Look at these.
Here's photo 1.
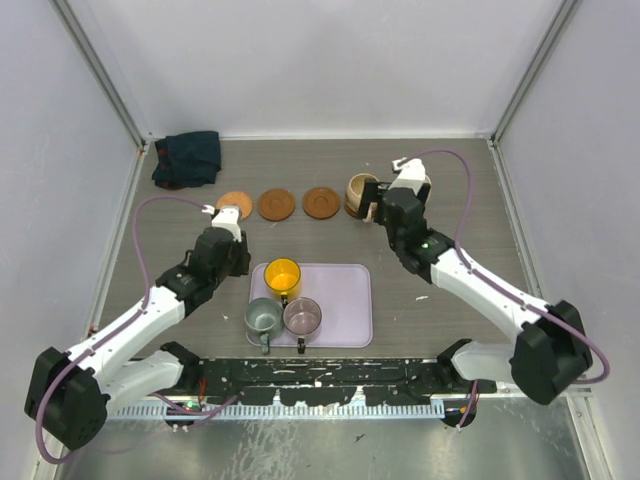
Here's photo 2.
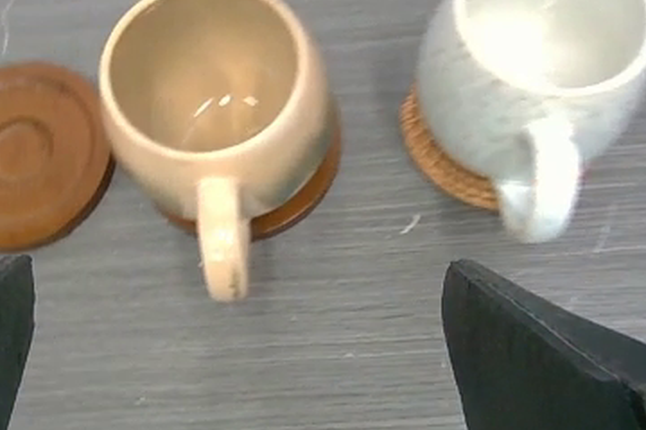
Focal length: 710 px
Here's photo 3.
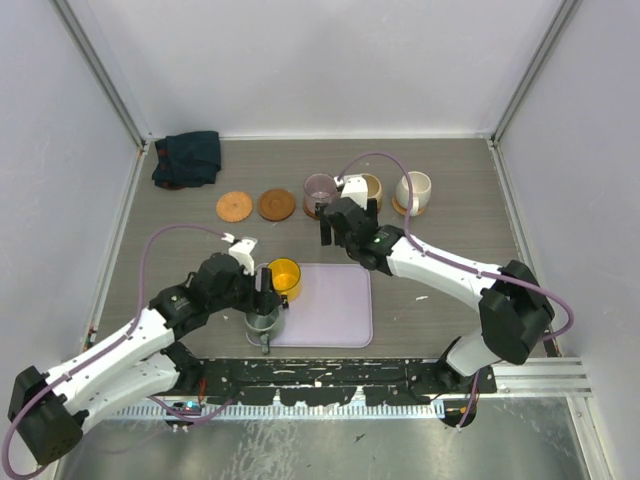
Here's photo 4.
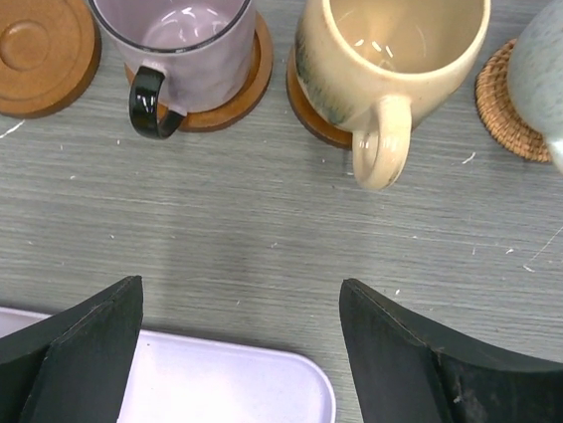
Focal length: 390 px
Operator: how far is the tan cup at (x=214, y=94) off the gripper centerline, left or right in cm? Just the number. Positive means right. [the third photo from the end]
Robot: -1.4
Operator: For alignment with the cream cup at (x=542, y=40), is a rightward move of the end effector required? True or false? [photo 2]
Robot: true
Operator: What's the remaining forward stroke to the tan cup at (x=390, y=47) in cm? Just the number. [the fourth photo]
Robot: 17.1
